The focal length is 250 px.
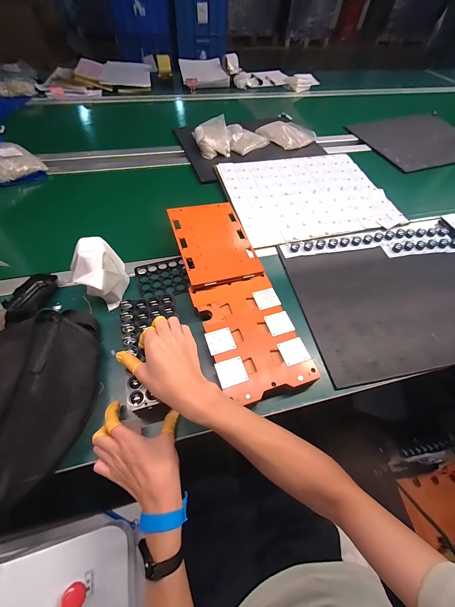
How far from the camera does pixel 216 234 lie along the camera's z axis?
0.575m

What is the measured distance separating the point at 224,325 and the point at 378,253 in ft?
1.534

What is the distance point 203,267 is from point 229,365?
8.19 inches

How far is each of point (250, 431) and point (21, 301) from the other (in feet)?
1.585

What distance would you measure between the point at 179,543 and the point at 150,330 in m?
0.279

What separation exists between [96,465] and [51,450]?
0.231ft

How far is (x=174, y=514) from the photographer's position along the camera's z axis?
328 mm

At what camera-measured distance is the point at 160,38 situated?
1.890m

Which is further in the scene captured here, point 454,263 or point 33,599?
point 454,263

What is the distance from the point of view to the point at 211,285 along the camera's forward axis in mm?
508

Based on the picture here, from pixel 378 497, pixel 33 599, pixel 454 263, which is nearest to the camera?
pixel 33 599

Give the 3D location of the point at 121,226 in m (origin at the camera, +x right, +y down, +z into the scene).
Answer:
(-0.324, -0.237, 0.774)

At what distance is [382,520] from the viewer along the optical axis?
0.301 meters

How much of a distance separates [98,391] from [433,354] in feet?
2.049

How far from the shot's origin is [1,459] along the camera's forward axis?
0.349 metres

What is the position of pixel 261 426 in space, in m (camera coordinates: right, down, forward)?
(0.046, 0.166, 0.342)

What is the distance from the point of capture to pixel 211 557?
44.3 centimetres

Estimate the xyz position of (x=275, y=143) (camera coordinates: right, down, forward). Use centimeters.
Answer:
(17.1, -56.9, 89.6)

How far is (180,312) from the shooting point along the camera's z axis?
521 mm

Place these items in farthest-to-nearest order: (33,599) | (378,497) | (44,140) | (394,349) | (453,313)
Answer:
1. (44,140)
2. (378,497)
3. (453,313)
4. (394,349)
5. (33,599)

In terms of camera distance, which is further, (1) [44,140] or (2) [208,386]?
(1) [44,140]

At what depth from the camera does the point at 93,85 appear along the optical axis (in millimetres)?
1069
